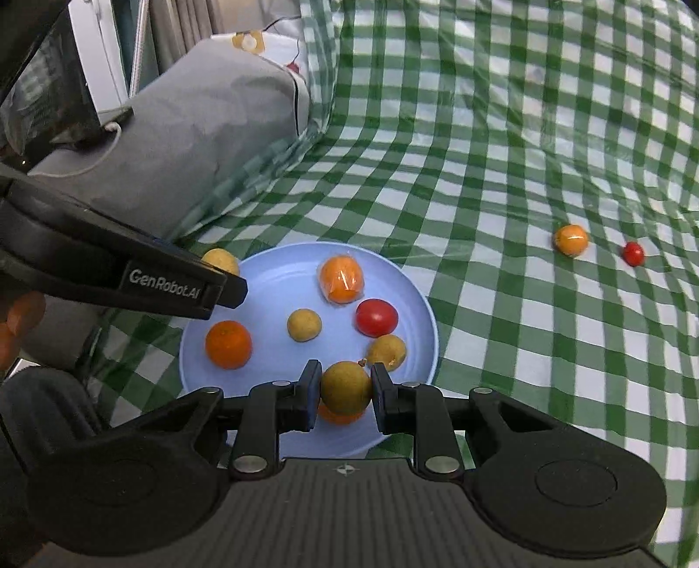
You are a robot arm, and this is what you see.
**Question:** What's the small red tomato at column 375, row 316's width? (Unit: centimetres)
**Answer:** 3 cm

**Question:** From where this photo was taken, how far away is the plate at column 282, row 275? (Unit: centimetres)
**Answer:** 29 cm

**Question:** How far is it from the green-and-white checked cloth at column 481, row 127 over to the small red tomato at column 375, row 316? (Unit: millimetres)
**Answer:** 386 mm

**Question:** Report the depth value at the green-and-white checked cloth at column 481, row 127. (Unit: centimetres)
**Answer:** 44 cm

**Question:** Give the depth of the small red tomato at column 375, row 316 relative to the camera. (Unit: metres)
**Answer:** 0.25 m

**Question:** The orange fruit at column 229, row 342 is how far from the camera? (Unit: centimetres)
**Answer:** 23 cm

